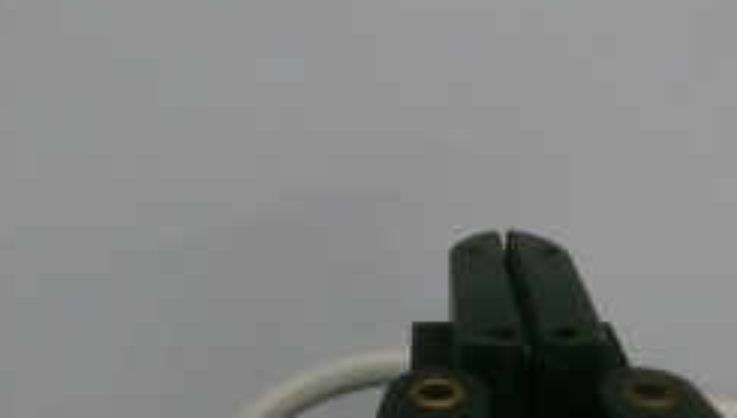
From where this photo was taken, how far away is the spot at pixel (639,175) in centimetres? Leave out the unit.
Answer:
20.7
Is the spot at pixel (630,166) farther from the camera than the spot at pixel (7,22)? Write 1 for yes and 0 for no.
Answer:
0
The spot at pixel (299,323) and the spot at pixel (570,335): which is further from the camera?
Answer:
spot at pixel (299,323)
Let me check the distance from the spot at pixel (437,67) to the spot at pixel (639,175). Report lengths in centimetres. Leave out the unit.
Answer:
8.4
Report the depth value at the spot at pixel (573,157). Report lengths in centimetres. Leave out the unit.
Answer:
21.3
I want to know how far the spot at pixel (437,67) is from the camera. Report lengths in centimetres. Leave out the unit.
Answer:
24.4
